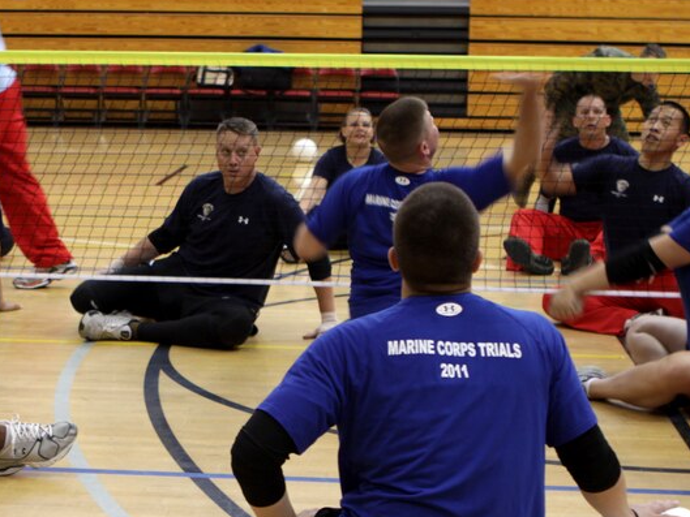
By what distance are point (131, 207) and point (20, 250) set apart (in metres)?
2.81

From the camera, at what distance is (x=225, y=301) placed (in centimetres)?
778

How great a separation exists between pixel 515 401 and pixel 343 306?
5.40 meters

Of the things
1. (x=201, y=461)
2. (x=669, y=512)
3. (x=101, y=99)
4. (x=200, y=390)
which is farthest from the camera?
(x=101, y=99)

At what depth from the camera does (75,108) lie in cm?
1862

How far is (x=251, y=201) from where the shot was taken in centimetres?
794

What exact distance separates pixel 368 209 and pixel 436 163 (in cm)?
817

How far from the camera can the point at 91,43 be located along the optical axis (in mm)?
19468

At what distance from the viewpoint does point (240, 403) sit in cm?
667

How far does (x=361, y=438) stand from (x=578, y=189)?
5.78m

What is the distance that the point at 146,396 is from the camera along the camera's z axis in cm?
672

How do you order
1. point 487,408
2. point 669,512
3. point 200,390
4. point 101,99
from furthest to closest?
1. point 101,99
2. point 200,390
3. point 669,512
4. point 487,408

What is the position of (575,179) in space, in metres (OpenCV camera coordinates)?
(1.50, -0.52, 9.06)

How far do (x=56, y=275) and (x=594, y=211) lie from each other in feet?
12.3

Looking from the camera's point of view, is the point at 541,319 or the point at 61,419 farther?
the point at 61,419

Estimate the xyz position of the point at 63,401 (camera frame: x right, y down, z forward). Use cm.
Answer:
(-139, 71, 654)

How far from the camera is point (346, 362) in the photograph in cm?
362

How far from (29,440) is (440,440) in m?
2.34

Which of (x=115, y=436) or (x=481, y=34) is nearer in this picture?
(x=115, y=436)

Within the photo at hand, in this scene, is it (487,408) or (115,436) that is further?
(115,436)

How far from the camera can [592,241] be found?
9.80 m

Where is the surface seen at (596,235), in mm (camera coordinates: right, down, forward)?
(1785, -163, 9894)

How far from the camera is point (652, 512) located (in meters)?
4.38
